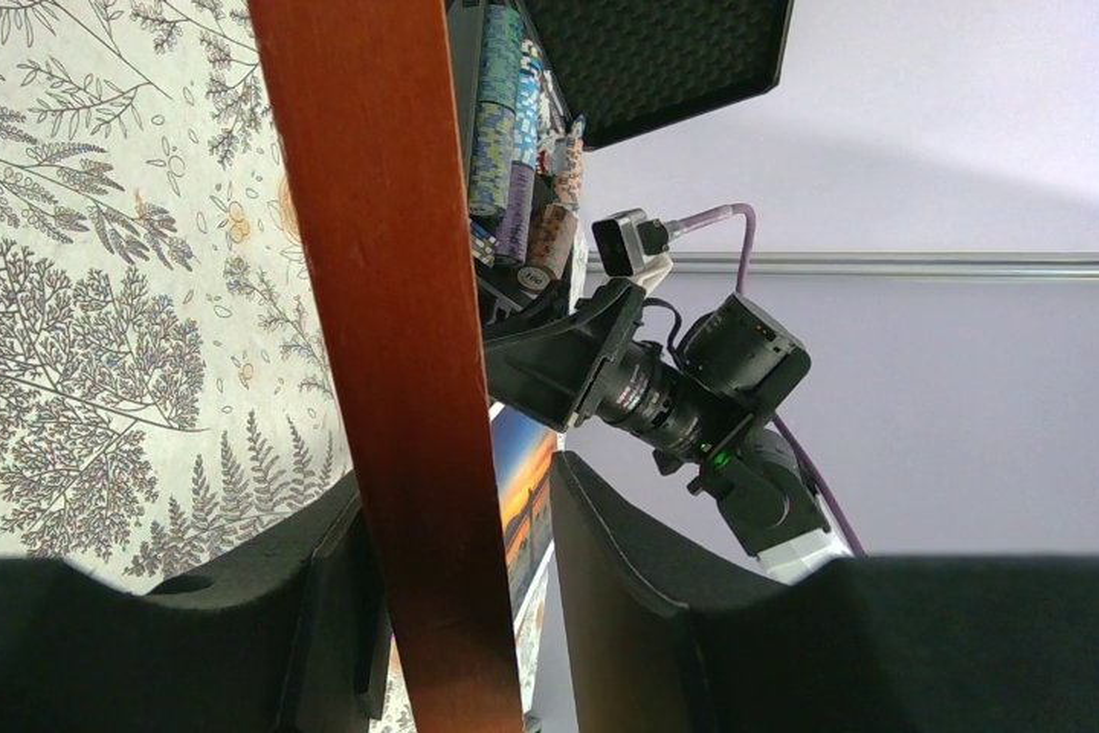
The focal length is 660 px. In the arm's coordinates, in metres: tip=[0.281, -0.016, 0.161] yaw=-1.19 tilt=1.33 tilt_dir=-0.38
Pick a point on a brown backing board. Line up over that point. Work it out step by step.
Brown backing board: pixel (354, 54)
Spot straight below the gripper: (5, 417)
Offset right in the picture ~ -0.075 m (measured in the arm's xy plane; from this camera angle, the point appears right of the landing spot)
Offset up in the picture ~ 0.059 m
Picture right, in the arm's axes = (cos(yaw), sin(yaw)) = (cos(-1.19), sin(-1.19)) = (0.372, -0.928)
Picture up, in the arm's axes = (-sin(yaw), cos(yaw)) = (0.928, 0.372)
Move = offset right * picture right + offset up * picture up = -0.075 * (0.372, -0.928) + 0.059 * (0.928, 0.372) = (0.027, 0.092) m
Goal = tip + move = (0.281, -0.016) + (0.027, 0.092) = (0.308, 0.076) m
Distance to move = sqrt(0.027**2 + 0.092**2) = 0.096 m
Lined up before the move (within 0.02 m)? 0.096 >= 0.02, so no
